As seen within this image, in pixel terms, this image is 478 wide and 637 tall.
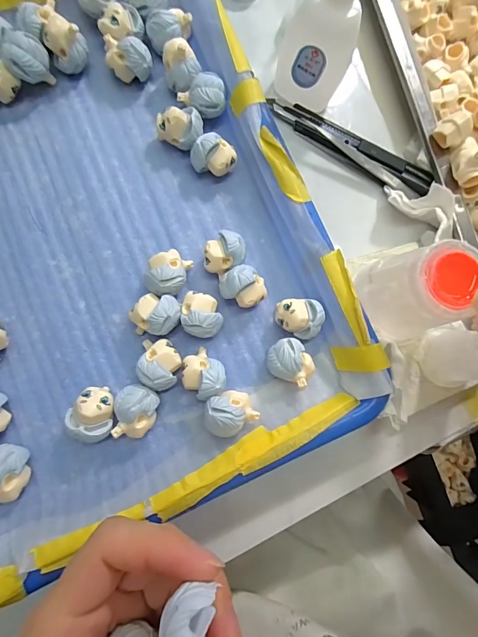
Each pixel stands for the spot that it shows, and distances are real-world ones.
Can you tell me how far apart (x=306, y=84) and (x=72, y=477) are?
0.923ft

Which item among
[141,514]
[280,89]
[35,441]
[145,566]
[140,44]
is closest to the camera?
[145,566]

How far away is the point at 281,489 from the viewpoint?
0.22 m

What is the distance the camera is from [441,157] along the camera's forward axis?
0.25m

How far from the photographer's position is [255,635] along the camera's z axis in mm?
217

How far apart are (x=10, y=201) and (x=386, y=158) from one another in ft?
0.80

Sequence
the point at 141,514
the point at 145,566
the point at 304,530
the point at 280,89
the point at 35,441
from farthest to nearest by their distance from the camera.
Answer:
the point at 304,530
the point at 280,89
the point at 35,441
the point at 141,514
the point at 145,566

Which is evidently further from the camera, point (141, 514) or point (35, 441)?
point (35, 441)

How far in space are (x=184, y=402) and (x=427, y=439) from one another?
159 millimetres

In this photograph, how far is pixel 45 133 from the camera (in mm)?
227

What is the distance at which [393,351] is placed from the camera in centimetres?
21.4

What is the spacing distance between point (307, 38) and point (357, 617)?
37.8cm

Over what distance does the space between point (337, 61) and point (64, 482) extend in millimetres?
294

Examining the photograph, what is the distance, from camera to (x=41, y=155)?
0.736 ft

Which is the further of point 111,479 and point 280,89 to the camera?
point 280,89

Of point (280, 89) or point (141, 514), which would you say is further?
point (280, 89)

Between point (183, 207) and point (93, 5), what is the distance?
0.14m

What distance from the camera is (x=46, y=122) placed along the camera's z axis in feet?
0.75

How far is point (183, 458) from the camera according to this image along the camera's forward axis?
0.20 meters

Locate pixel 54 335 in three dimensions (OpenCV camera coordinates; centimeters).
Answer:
(-10.7, 1.0, 20.9)

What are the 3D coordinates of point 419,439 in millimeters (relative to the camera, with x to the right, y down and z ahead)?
(117, 79, 234)

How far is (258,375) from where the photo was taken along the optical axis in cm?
22.3

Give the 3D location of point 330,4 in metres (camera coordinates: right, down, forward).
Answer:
(0.049, -0.169, 0.194)
